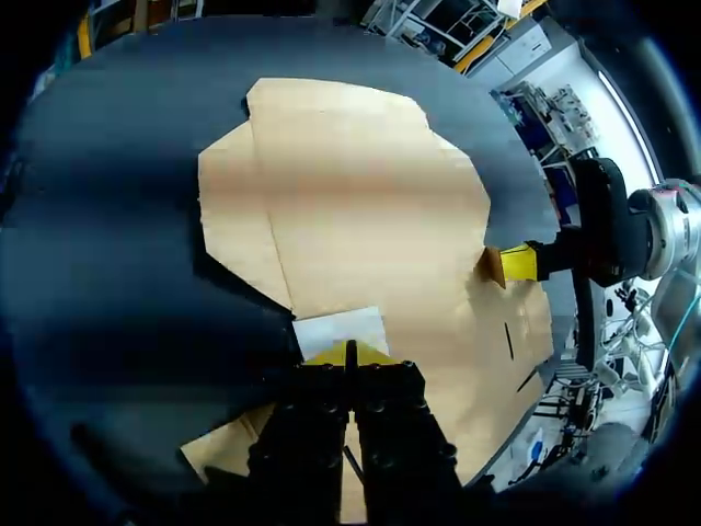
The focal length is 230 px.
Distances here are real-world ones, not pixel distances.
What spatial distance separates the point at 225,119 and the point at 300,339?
15.2 cm

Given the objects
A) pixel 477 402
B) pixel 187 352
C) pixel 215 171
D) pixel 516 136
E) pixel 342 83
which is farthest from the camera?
pixel 516 136

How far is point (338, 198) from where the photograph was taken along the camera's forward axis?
0.467 ft

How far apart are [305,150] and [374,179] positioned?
0.172 feet

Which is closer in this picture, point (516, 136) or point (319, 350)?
point (319, 350)

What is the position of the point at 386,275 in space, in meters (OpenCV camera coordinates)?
(0.021, 0.011, 0.144)

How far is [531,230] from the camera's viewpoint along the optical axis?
0.286 metres

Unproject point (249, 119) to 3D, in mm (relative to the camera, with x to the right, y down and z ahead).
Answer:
(-71, -94, 127)

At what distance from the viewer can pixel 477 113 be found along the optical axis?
32.4 centimetres

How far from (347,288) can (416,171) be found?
4.69 inches

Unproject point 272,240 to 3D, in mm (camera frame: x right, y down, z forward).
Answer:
(-42, -9, 118)

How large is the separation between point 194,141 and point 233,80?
0.253 ft

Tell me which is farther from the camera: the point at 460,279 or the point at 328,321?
the point at 460,279

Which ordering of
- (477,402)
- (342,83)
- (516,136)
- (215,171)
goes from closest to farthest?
(215,171), (477,402), (342,83), (516,136)

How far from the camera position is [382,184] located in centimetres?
16.1

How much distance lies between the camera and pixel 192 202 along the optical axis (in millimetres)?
105

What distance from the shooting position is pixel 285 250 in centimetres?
12.0

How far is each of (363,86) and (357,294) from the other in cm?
21.0

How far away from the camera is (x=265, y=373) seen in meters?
0.101

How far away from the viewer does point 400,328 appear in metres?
0.139

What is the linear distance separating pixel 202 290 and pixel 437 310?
150 mm

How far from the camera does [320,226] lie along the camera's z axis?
0.132m
